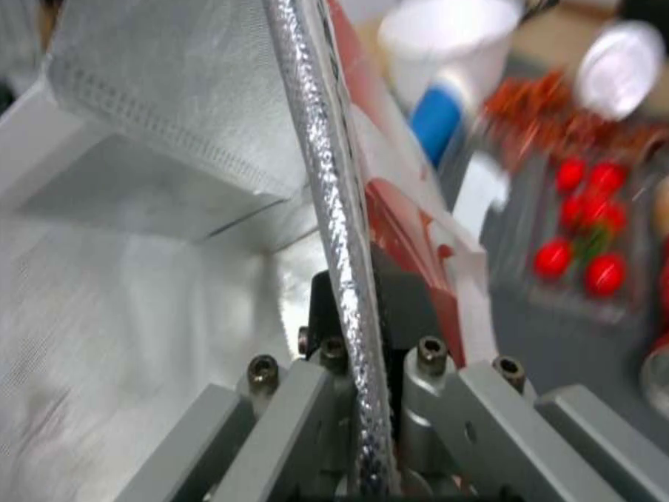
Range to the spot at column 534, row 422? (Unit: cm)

7.0 cm

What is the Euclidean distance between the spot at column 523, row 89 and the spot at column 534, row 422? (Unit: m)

0.585 m

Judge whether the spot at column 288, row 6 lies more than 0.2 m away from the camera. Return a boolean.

false

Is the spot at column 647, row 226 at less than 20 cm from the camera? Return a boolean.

false

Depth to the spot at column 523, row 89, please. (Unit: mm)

554 mm

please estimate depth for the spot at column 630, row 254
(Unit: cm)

36.2 cm

